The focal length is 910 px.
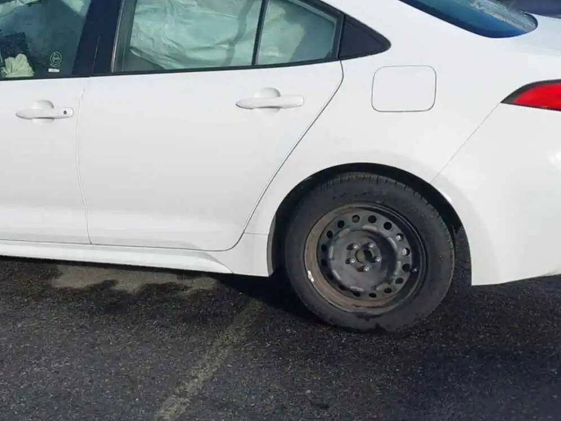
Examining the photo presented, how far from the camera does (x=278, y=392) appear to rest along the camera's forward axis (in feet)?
12.2

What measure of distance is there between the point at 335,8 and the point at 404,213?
3.12ft

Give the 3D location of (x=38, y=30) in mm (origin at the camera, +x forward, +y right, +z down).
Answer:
(4419, -1199, -894)

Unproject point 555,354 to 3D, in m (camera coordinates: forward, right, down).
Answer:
(4.08, 1.18, 0.62)

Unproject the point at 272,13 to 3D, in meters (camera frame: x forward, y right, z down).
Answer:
(4.12, -0.04, -0.89)

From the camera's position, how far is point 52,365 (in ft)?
12.8

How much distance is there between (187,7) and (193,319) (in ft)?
4.88

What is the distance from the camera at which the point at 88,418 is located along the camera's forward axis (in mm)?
3496

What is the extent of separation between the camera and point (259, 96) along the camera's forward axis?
4.00 meters

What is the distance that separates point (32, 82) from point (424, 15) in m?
1.84

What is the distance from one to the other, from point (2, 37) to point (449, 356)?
2.65 meters

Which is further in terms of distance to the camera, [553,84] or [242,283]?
[242,283]

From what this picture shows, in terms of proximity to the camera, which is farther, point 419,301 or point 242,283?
point 242,283

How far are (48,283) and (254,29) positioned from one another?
5.85 feet

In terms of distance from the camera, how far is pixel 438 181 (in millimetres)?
3891

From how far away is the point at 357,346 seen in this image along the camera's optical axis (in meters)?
4.13

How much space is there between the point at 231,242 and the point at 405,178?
842 millimetres

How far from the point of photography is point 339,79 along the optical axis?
396 cm

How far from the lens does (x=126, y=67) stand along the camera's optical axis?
4.22m

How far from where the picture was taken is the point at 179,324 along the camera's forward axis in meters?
4.33
